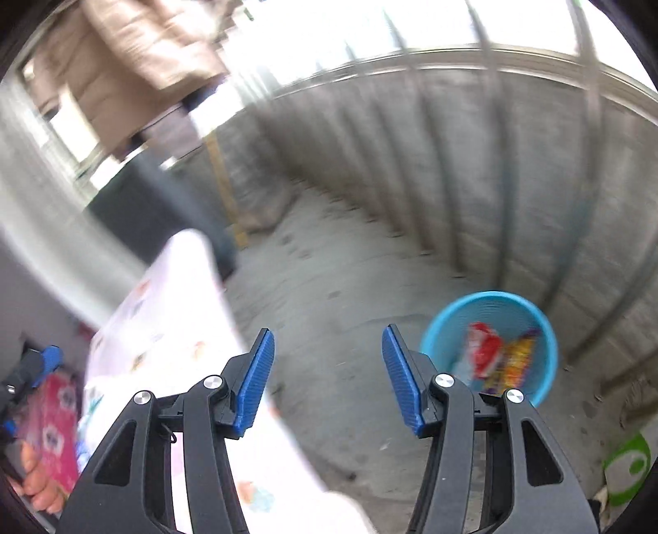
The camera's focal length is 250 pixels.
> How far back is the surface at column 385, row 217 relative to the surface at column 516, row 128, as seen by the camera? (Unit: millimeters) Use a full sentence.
Along the viewing axis, the surface at column 385, row 217 lies beyond the surface at column 516, row 128 by 657 mm.
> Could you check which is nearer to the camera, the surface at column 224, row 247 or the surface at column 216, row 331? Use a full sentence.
Of the two, the surface at column 224, row 247 and the surface at column 216, row 331, the one nearest the camera is the surface at column 216, row 331.
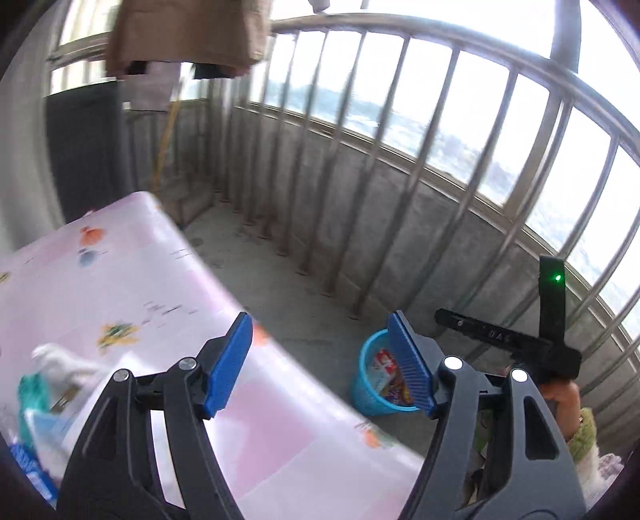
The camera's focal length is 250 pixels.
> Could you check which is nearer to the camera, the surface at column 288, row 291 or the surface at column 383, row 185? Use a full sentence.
Of the two, the surface at column 288, row 291 and the surface at column 383, row 185, the one nearest the camera is the surface at column 383, row 185.
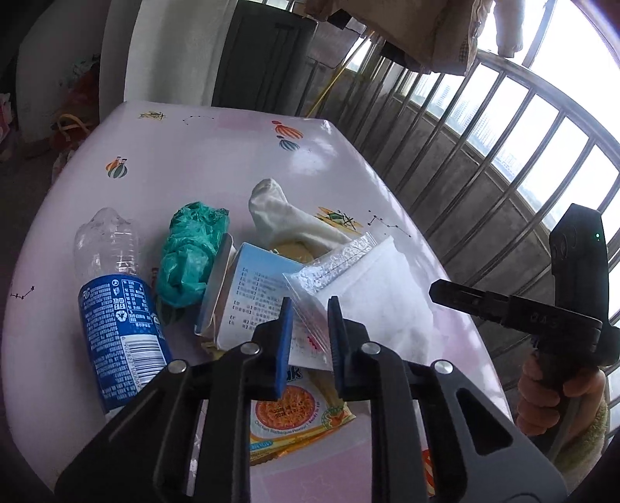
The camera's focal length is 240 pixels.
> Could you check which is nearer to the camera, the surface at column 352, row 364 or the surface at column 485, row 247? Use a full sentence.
Of the two, the surface at column 352, row 364 and the surface at column 485, row 247, the one nearest the camera is the surface at column 352, row 364.
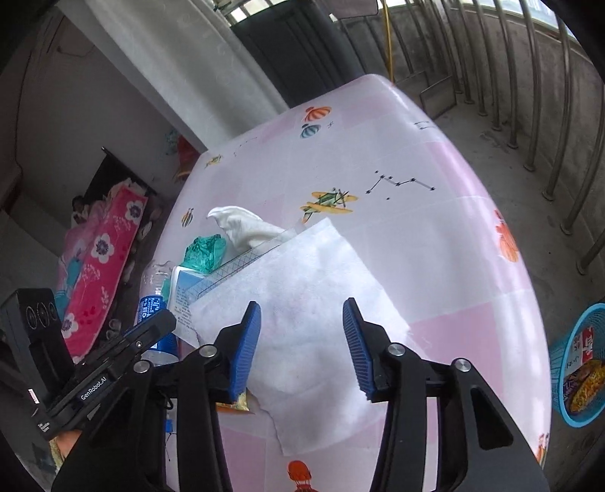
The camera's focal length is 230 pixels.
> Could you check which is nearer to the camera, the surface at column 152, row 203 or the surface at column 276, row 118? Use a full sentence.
Of the two, the surface at column 152, row 203 and the surface at column 276, row 118, the one nearest the camera is the surface at column 276, row 118.
